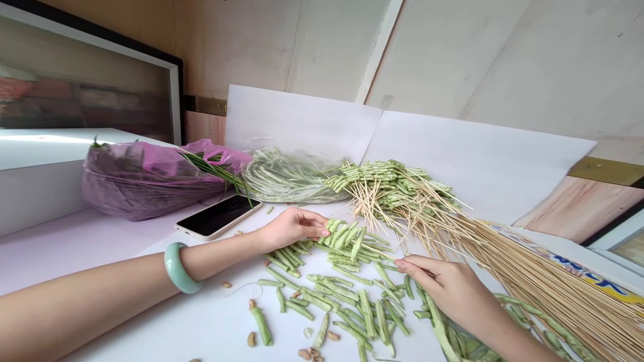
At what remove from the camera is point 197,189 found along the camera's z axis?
337mm

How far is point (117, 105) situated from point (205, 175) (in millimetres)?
479

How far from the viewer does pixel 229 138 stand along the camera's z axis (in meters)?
0.62

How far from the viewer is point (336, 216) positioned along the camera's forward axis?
1.435ft

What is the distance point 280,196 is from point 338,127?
352 mm

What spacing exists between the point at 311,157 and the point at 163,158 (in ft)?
1.17

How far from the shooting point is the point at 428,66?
0.47 meters

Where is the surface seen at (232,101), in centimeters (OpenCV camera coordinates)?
(-31.1, -36.8, 55.6)

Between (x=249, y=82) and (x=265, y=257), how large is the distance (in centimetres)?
67.0

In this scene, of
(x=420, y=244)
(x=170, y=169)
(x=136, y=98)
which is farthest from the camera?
(x=136, y=98)

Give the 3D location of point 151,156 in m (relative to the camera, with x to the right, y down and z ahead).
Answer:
(-0.246, -0.048, 0.228)

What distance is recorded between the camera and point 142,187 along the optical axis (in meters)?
0.25

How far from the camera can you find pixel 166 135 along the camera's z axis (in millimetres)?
585

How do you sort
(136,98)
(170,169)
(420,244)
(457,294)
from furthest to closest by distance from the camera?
(136,98) > (420,244) > (170,169) > (457,294)

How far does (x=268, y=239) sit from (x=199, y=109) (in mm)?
741

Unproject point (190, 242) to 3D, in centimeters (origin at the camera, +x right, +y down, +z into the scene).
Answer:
(-20.7, 12.9, 27.2)

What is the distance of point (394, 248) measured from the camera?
1.247ft

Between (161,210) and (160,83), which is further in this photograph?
(160,83)

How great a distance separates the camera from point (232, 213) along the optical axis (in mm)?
502

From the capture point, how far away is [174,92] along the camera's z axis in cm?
51.8

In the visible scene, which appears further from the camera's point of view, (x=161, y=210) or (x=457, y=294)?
(x=161, y=210)

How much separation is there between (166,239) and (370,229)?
378 millimetres

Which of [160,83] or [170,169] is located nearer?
[170,169]
